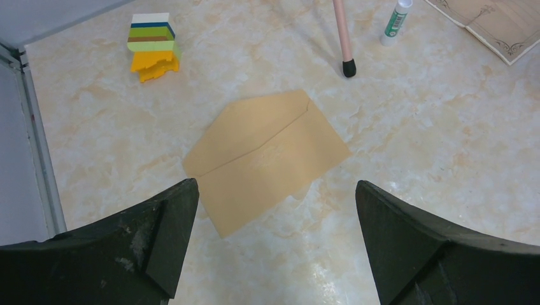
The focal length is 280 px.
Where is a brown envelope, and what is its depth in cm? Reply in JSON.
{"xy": [270, 144], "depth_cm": 41.0}
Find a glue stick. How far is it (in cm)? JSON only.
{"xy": [402, 13], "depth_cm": 38.4}
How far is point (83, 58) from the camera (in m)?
0.484
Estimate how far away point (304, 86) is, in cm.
43.7
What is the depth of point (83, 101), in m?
0.456
